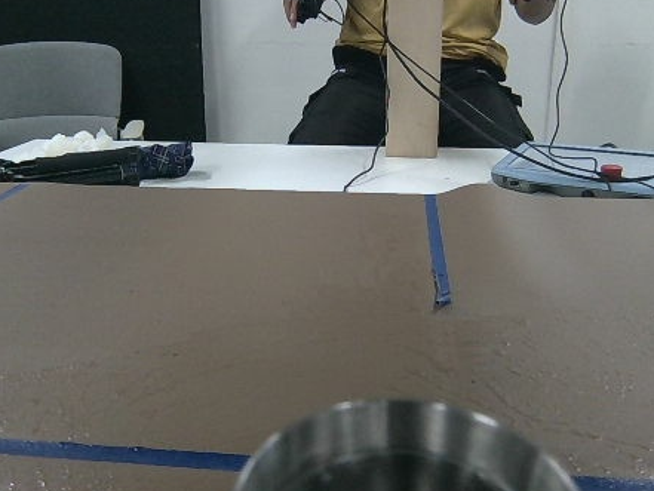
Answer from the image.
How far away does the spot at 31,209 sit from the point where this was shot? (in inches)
About 24.2 inches from the camera.

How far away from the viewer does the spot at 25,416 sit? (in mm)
It's 318 millimetres away.

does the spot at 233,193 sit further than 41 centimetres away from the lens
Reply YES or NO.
YES

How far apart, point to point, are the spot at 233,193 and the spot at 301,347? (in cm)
Close to 30.9 centimetres.

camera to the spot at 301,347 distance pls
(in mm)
I'd say 376 millimetres.

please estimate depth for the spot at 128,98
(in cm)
Close to 237.4 centimetres.

